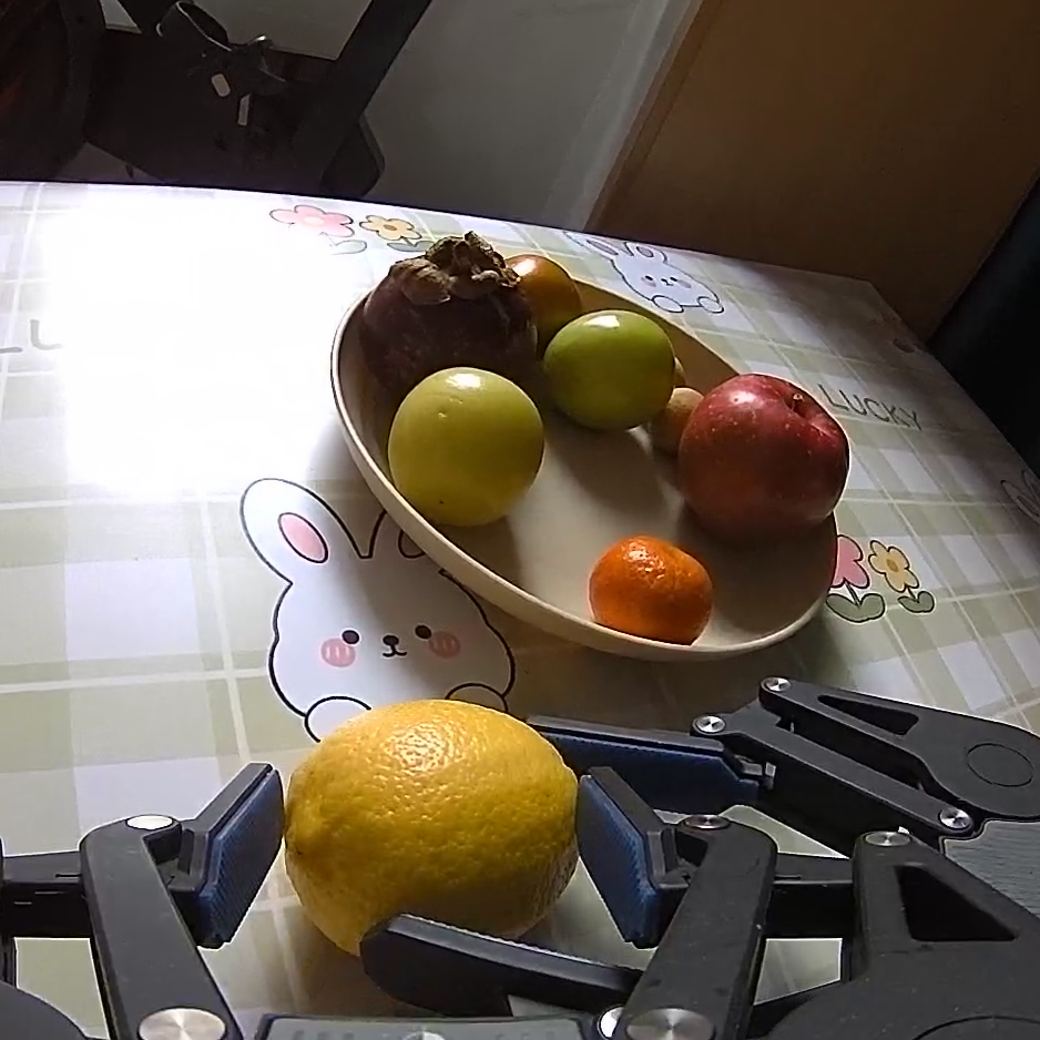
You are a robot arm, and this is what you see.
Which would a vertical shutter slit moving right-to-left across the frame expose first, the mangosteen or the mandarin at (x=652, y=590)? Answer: The mandarin
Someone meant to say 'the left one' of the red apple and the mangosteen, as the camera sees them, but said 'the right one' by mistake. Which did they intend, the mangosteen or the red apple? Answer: The mangosteen
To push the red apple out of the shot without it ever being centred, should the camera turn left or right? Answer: Left
